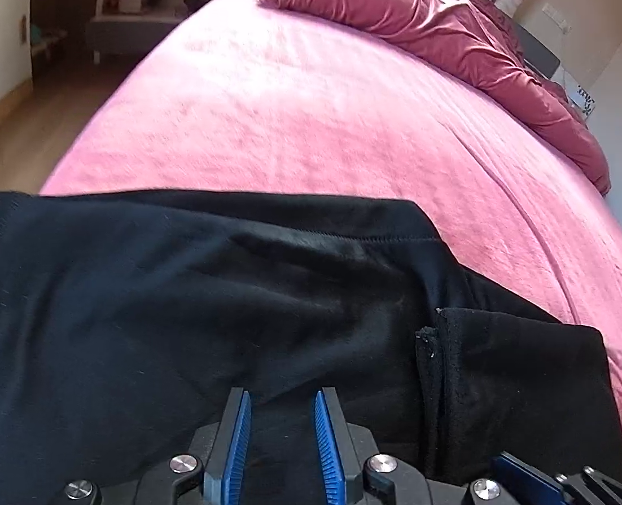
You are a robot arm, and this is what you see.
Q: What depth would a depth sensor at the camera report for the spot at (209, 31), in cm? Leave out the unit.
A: 52.9
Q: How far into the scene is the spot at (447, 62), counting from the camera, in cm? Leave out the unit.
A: 95.6
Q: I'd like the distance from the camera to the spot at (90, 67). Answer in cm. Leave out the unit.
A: 123.1
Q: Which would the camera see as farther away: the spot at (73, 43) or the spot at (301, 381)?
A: spot at (73, 43)
